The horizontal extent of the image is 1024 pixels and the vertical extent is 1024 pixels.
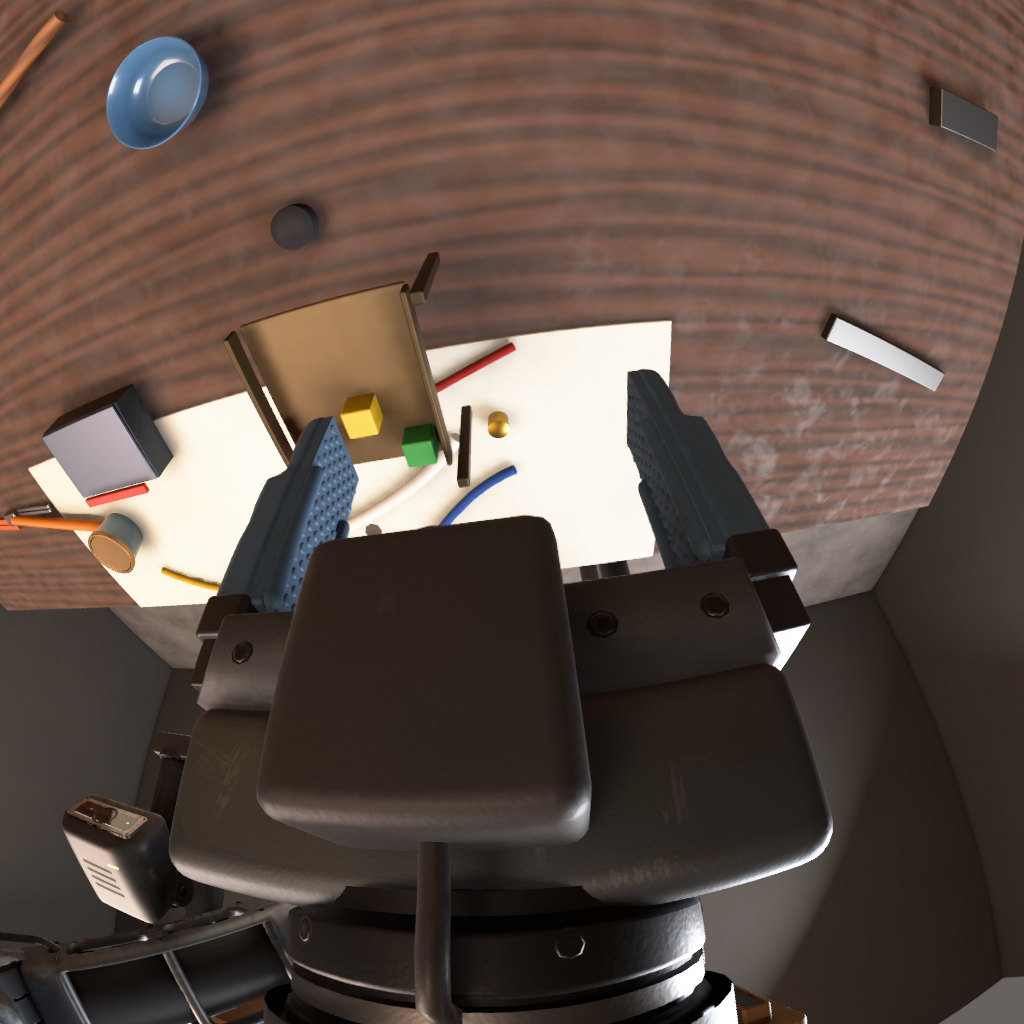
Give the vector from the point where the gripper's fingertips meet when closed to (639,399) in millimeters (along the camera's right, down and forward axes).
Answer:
(46, -4, -24)

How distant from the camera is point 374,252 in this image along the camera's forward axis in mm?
403

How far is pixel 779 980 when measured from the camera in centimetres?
102.0

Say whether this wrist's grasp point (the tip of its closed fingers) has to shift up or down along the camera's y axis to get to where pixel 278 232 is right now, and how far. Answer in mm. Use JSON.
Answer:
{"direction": "up", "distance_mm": 228}

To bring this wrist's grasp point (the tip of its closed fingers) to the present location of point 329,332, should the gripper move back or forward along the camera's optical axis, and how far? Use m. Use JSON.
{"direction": "forward", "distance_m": 0.177}

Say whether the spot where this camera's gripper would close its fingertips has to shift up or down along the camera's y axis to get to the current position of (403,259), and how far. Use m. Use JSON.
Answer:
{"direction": "up", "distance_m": 0.214}

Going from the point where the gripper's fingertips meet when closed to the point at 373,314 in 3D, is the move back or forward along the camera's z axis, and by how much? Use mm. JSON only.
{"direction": "forward", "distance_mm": 170}

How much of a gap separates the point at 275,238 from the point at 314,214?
0.043 m

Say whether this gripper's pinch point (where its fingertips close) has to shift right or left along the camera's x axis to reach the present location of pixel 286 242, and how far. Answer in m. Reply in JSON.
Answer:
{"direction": "left", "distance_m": 0.199}

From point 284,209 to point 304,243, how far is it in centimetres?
4.0

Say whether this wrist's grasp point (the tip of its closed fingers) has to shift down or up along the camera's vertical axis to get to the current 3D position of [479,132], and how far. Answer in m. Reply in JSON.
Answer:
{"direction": "up", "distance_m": 0.305}

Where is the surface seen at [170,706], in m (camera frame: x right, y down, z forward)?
(-2.105, 1.199, 2.279)

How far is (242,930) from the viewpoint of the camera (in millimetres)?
209

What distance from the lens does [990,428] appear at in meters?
1.242

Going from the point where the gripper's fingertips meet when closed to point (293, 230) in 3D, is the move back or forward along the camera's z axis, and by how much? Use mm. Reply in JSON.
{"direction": "forward", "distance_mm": 200}

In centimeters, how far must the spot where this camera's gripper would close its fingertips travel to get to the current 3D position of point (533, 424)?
40.2

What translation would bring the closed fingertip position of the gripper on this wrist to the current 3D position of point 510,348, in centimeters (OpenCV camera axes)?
(0.8, -13.8, 31.6)

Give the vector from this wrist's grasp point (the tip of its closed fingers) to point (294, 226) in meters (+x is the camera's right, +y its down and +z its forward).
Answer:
(-0.188, -0.231, 0.198)

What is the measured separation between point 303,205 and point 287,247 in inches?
1.70

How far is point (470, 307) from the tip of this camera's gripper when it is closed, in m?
0.346
